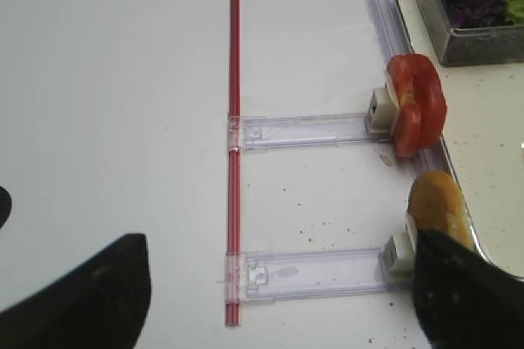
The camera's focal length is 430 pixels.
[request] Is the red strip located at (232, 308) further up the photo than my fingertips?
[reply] no
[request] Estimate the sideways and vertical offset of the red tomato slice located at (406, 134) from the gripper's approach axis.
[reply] 10.4 centimeters to the right, 3.5 centimeters down
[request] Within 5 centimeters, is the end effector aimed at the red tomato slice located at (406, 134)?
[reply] no
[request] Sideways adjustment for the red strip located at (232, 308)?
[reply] 3.4 centimeters to the left
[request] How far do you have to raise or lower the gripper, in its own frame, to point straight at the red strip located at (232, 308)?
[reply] 14.7 centimeters down
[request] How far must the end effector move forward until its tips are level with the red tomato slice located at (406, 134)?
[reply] about 22.7 centimeters
